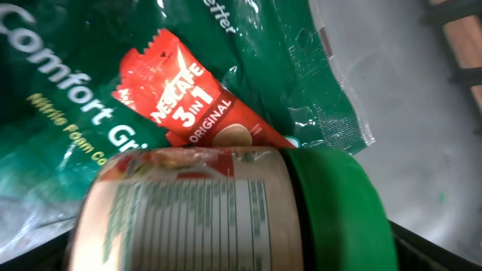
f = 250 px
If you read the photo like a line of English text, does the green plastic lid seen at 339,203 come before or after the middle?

After.

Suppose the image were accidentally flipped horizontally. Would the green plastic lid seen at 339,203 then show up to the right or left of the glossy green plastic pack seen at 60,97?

Left.

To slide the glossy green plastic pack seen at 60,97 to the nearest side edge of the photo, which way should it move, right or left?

Left.

